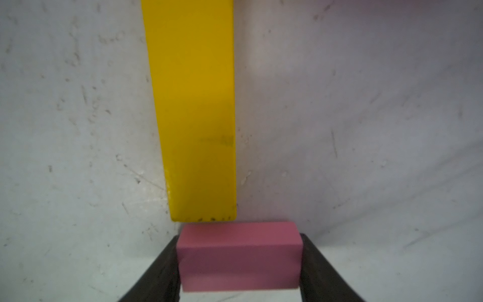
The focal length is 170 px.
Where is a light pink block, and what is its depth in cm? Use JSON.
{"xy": [230, 256], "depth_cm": 8.2}
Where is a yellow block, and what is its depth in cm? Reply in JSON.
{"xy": [188, 26], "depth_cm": 5.7}
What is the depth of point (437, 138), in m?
0.09
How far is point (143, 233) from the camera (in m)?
0.10
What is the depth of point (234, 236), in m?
0.09
